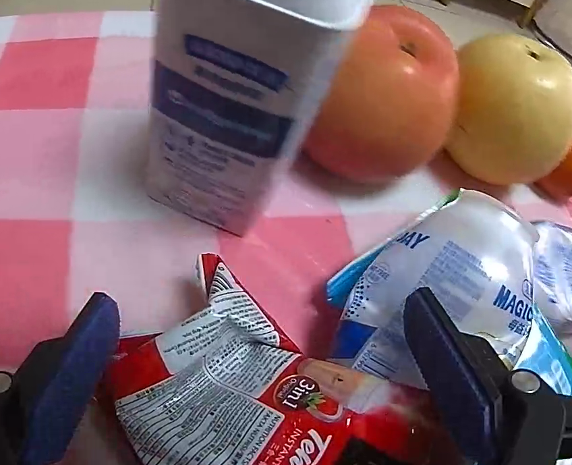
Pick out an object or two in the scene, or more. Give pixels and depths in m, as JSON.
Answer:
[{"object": "upright white bottle", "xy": [262, 31], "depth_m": 0.079}, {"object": "crumpled red tea sachet", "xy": [268, 429], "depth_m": 0.092}]

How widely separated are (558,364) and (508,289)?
46mm

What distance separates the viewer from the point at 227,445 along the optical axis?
90mm

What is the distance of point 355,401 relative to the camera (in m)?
0.097

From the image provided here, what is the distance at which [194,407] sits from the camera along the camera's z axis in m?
0.099

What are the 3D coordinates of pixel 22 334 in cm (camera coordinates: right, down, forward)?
(-8.8, 3.7, 11.7)

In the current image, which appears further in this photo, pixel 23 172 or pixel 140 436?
pixel 23 172

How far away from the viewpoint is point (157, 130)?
0.394 ft

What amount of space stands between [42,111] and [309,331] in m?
0.148

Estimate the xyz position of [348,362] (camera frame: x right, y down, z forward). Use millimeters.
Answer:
(19, 40, 121)

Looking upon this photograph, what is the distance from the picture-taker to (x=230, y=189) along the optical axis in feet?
0.431

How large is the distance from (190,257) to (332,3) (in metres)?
0.102

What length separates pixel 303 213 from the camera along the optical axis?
0.170m

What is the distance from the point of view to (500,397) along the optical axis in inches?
2.81

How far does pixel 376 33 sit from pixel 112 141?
11.6 cm

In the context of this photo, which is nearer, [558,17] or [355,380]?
[355,380]

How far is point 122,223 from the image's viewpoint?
5.76 inches
